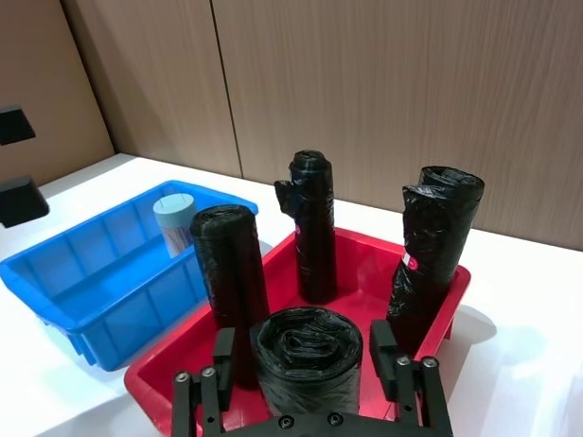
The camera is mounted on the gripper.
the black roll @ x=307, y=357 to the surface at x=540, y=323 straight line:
314 mm
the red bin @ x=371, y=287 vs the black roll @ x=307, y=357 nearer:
the black roll
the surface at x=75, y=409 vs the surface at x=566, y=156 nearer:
the surface at x=75, y=409
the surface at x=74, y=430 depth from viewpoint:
306 mm
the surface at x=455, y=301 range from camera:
296 mm
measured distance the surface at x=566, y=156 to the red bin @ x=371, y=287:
259 mm
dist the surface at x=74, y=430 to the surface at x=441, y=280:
326 mm
